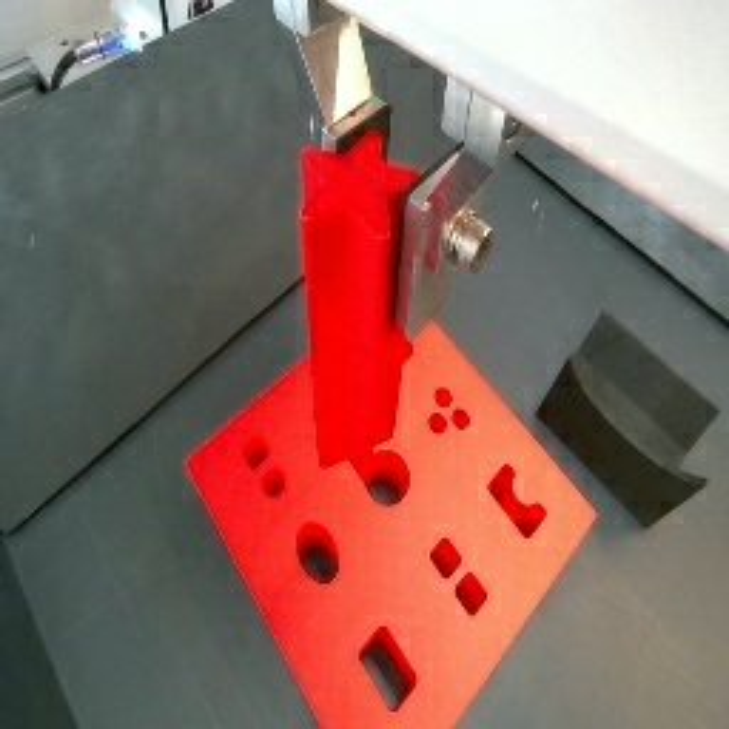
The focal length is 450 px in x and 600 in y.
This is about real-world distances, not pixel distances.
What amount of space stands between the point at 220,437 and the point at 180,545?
0.078 meters

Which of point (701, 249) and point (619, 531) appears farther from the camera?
point (701, 249)

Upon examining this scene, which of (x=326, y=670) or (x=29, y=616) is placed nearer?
(x=326, y=670)

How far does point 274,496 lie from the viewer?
0.354 meters

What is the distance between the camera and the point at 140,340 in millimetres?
392

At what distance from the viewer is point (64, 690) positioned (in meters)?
0.318

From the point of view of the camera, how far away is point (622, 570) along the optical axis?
37.0 cm

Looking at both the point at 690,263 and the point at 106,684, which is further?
the point at 690,263

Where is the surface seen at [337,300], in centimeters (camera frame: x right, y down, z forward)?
(-0.6, -1.5, 13.4)

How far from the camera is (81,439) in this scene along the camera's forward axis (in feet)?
1.233

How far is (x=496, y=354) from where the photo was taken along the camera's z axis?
0.455m

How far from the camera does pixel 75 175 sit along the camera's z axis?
35.8 centimetres

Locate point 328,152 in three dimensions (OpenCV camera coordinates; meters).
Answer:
(-0.008, -0.046, 0.126)

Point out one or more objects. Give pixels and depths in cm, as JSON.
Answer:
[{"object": "red peg", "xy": [351, 317], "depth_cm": 13.7}, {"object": "red block", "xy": [428, 585], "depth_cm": 31.0}]

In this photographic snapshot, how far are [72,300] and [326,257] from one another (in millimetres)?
328

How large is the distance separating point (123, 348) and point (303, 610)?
0.231 m

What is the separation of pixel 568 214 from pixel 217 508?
1.569 ft

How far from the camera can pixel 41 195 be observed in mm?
348
